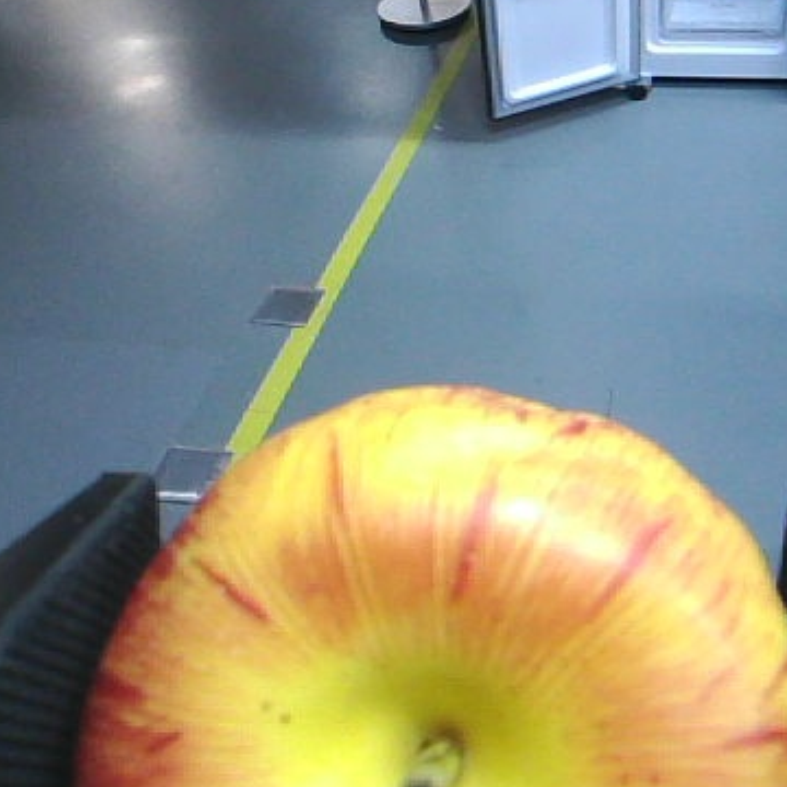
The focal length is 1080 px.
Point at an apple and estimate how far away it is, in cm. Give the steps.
Position in the image: (453, 617)
Edges: (123, 616), (785, 616)
Size in pixels = 785 − 123 = 662 px
Physical size ≈ 5.9 cm
Depth = focal length × physical size / size in pixels = 1080 × 5.9 / 662 = 9.6 cm
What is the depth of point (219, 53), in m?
3.084
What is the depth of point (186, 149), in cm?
266.0
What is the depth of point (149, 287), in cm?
221.7
